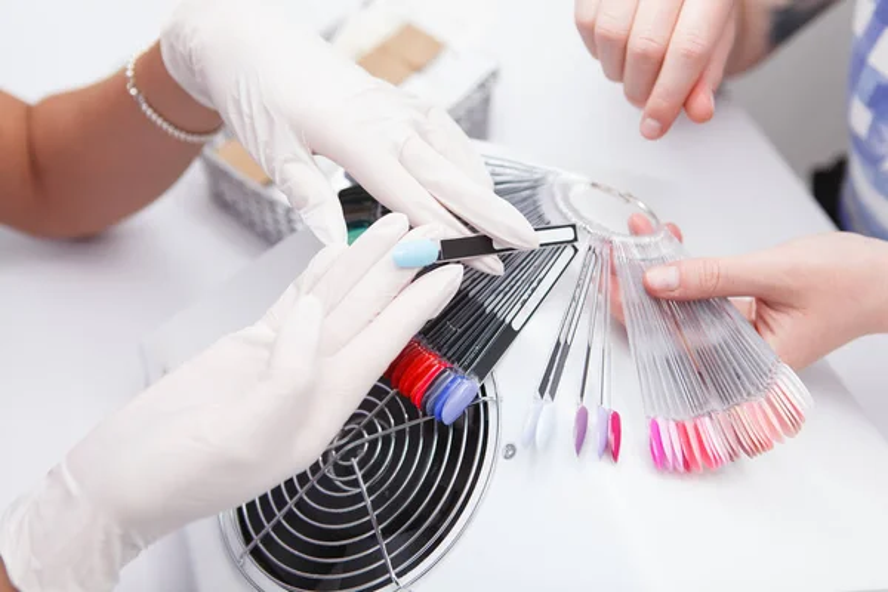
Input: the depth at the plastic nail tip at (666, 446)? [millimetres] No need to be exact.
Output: 562
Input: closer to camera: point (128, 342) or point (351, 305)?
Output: point (351, 305)
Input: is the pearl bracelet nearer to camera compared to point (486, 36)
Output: yes
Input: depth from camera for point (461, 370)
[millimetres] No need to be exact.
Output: 588
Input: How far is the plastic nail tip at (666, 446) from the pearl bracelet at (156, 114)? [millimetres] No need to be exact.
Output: 384
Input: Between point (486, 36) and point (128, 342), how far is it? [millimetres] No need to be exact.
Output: 380
